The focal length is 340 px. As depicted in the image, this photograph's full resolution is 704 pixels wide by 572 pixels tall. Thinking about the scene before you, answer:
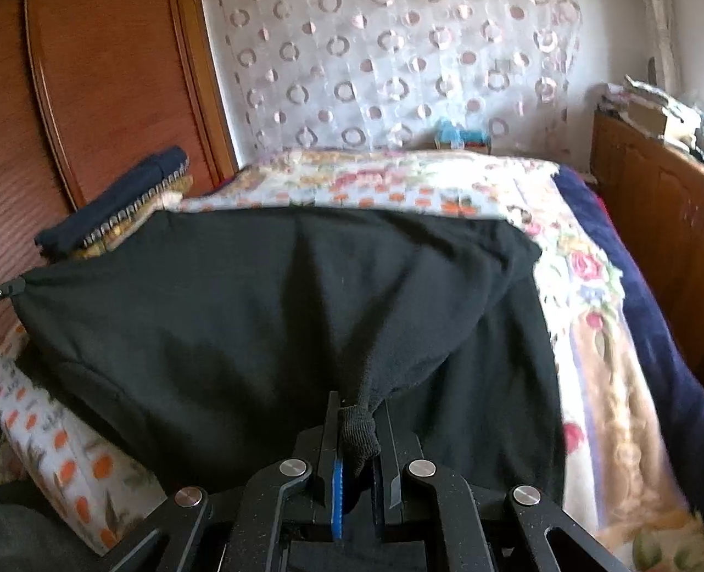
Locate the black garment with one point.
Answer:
[276, 327]

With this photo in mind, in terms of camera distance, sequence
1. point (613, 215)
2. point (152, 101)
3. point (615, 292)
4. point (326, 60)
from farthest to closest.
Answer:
point (326, 60)
point (613, 215)
point (152, 101)
point (615, 292)

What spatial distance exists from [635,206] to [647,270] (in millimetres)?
318

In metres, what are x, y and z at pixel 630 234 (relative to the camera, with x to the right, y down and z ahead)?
(1.320, -0.284, 1.222)

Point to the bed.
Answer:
(594, 382)

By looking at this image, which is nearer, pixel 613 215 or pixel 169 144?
pixel 169 144

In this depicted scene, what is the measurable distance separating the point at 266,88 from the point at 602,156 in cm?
207.0

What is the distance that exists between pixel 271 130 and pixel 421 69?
1050 millimetres

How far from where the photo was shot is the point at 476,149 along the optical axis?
5.696 feet

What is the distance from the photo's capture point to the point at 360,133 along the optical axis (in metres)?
2.028

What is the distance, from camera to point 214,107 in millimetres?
1891

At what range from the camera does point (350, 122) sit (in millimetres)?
1989

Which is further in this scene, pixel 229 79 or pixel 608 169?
pixel 229 79

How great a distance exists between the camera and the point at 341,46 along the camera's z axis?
166.9 centimetres

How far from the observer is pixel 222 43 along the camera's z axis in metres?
1.705

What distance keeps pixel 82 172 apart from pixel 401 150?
177.6cm

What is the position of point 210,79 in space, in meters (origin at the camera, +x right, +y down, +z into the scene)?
(-0.913, -1.366, 1.808)

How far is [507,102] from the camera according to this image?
1.655 metres

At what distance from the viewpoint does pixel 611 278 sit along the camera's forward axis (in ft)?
1.931
